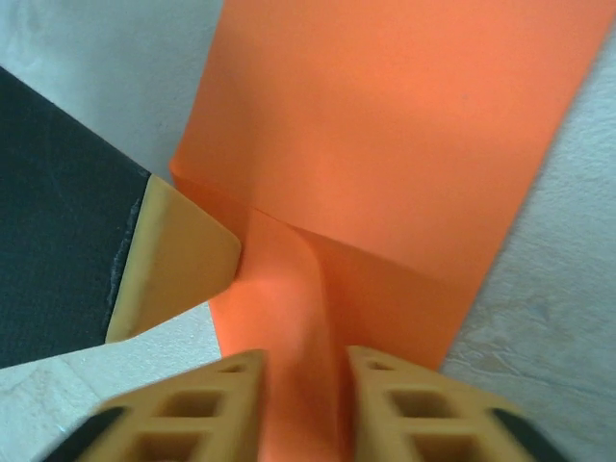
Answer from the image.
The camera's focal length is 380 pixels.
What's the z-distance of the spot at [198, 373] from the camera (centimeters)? Somewhere near 8 centimeters.
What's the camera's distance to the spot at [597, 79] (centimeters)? I'd estimate 7 centimeters.
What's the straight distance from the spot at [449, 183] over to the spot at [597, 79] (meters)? Approximately 0.03 meters.
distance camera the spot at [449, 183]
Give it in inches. 3 inches.
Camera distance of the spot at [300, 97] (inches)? Roughly 4 inches from the viewpoint.
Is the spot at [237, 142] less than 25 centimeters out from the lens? Yep.
